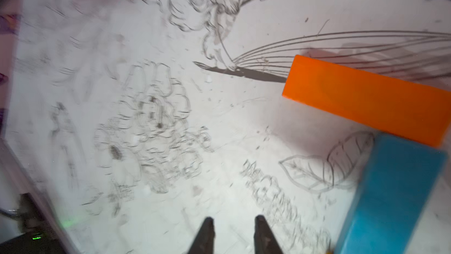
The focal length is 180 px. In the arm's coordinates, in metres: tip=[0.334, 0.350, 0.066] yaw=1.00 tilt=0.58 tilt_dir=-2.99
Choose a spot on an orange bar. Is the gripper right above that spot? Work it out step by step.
Orange bar: pixel (412, 110)
Where the gripper would land: (266, 186)
Gap right in the image ≈ 0.086 m
Gap up in the image ≈ 0.058 m
Image right, in the arm's axes = (cos(yaw), sin(yaw)) = (cos(1.00), sin(1.00)) = (0.540, 0.841)
Image up, in the arm's axes = (-sin(yaw), cos(yaw)) = (-0.841, 0.540)
Move = gap right × image right + gap up × image up = 0.086 × (0.540, 0.841) + 0.058 × (-0.841, 0.540) = (-0.002, 0.104) m
New position = tip + move = (0.334, 0.350) + (-0.002, 0.104) = (0.332, 0.454) m
Distance to move = √((-0.002)² + 0.104²) = 0.104 m
Lined up (within 0.02 m)? 0.104 ≥ 0.02, so no
